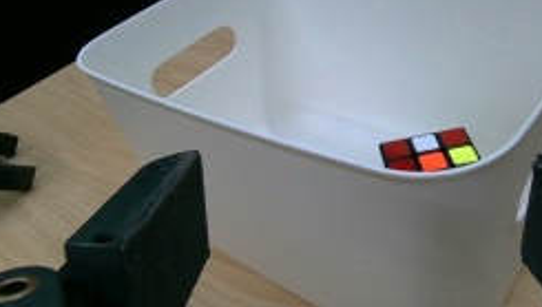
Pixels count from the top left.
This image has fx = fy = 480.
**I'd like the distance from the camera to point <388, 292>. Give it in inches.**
8.4 in.

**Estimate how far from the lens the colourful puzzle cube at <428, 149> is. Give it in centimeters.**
28.8 cm.

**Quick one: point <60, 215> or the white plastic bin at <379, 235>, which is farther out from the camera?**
Point <60, 215>.

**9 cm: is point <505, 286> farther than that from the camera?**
Yes.

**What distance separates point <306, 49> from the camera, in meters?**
0.404 m.

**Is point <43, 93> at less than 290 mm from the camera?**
No.

